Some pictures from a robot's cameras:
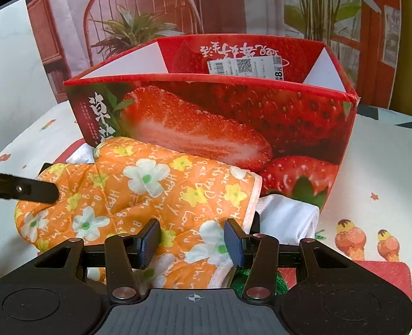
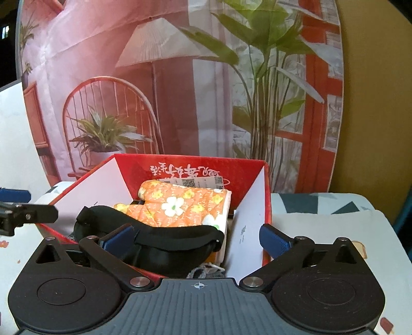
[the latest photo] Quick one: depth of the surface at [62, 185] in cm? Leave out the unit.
56.0
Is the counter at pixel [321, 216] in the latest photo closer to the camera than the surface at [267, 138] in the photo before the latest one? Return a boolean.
False
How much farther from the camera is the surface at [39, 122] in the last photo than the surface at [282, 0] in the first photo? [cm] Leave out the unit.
20.9
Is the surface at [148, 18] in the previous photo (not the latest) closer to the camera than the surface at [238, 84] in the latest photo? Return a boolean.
False
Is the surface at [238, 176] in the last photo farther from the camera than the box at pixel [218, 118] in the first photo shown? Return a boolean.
True
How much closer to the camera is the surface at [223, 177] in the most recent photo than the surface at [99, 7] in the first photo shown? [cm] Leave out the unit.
19.5
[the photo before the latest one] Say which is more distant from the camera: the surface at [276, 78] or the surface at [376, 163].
surface at [276, 78]
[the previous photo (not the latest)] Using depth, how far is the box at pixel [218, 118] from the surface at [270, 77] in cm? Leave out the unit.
21.7
